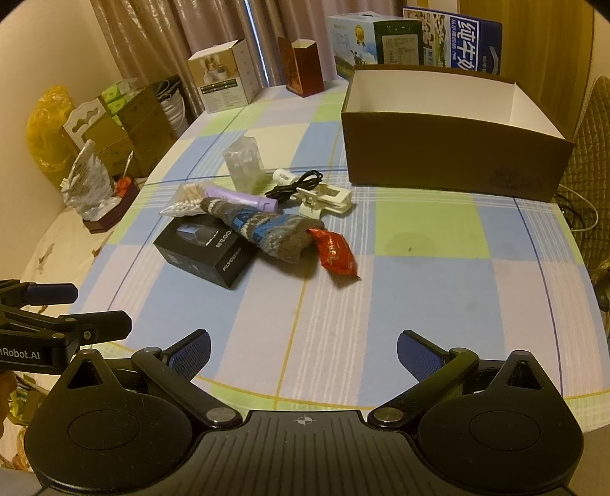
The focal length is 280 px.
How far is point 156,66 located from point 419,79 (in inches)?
70.03

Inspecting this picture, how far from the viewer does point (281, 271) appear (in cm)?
34.2

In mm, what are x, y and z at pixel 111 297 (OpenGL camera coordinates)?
(-300, -51, -371)

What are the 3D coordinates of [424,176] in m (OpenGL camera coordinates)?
(0.171, 0.124, -0.367)

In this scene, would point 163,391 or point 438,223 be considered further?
point 438,223

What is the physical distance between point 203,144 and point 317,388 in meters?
0.59

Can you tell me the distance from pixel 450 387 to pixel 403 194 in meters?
0.36

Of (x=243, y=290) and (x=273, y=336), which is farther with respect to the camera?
(x=243, y=290)

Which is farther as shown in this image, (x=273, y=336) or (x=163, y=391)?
(x=273, y=336)

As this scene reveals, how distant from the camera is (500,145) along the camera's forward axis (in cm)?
28.5

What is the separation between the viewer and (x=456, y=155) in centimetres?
32.1

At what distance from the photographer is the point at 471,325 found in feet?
0.83

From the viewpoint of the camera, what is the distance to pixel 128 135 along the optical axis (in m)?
1.00

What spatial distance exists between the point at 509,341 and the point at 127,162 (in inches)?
56.43

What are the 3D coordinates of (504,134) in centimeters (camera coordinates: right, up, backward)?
(25.6, 16.5, -27.0)

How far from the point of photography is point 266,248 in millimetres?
308

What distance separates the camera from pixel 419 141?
1.062ft

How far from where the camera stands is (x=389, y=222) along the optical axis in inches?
14.09

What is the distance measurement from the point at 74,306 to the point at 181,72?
62.84 inches

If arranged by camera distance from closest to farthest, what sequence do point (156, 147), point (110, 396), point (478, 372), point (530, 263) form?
point (110, 396)
point (478, 372)
point (530, 263)
point (156, 147)

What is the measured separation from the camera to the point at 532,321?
0.770ft

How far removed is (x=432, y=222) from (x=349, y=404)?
9.71 inches

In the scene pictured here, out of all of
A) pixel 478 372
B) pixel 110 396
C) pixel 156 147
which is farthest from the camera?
pixel 156 147
